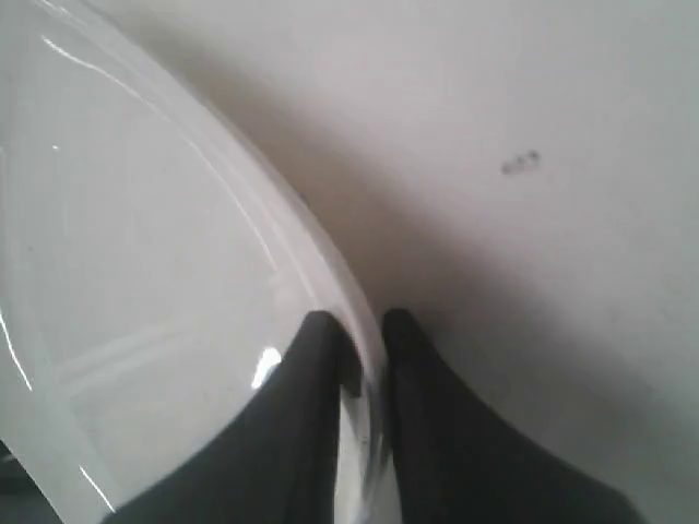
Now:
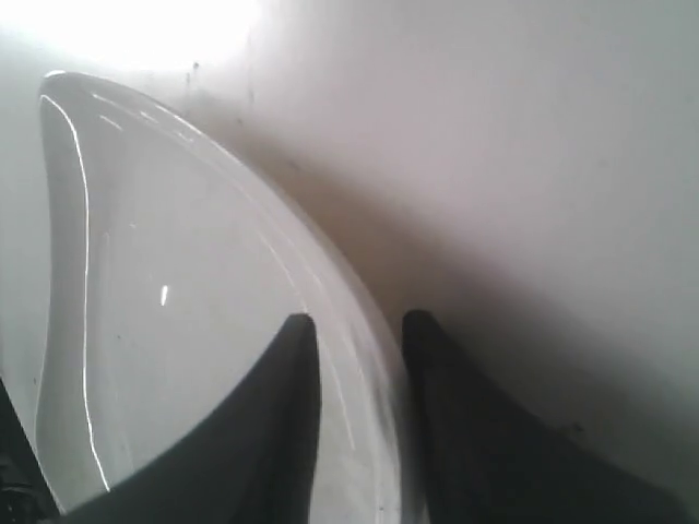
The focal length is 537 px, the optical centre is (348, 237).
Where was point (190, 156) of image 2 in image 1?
out of view
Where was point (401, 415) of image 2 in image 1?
on the gripper
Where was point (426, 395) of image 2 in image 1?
on the gripper
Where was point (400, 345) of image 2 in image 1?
on the gripper
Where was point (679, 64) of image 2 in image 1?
out of view
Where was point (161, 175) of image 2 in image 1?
out of view
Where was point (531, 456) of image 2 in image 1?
on the gripper
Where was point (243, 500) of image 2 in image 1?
on the gripper
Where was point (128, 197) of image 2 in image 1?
out of view
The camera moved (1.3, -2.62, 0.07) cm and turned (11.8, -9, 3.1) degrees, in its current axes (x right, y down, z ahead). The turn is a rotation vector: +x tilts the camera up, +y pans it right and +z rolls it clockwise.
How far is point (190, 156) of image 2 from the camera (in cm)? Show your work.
In image 1: out of view, so can't triangulate
Depth ≈ 16.8 cm
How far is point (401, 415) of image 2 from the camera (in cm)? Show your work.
In image 1: it moves with the camera, so can't triangulate
Depth ≈ 10.3 cm
